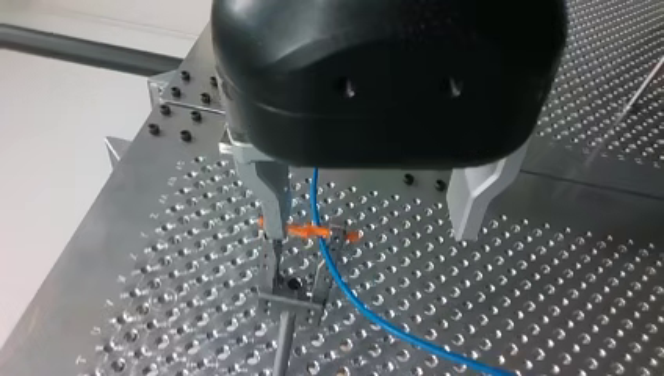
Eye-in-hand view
I want to know how far the post @ [282, 345] is from the camera. [centimetres]
24.8
Where along the depth axis is the surface at [88, 108], counting from the camera? [centimetres]
145.5
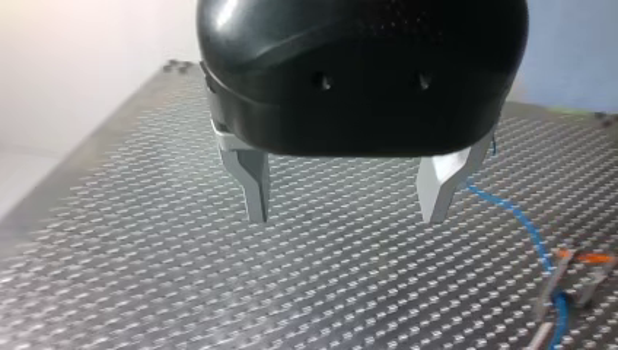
I want to know how far the surface at [560, 226] is from the camera. [centimetres]
53.2
Where along the depth axis is the surface at [548, 110], counting from the camera? [centimetres]
77.5
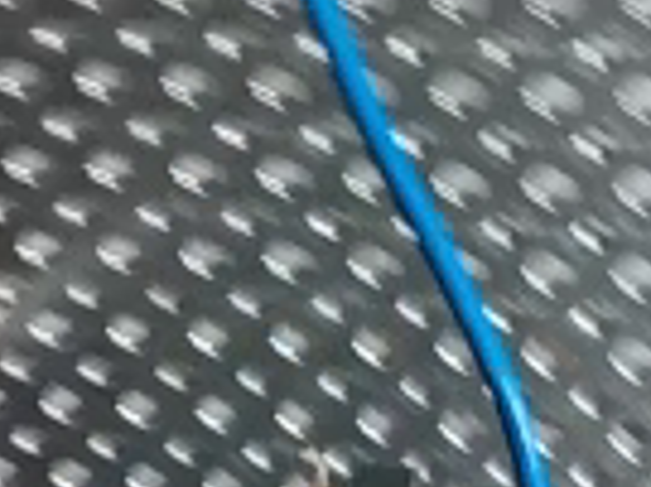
I want to know how far the surface at [40, 320] is from the camera. [centimetres]
36.2
Where along the depth axis is the surface at [282, 397], counting from the camera? [centimetres]
34.7
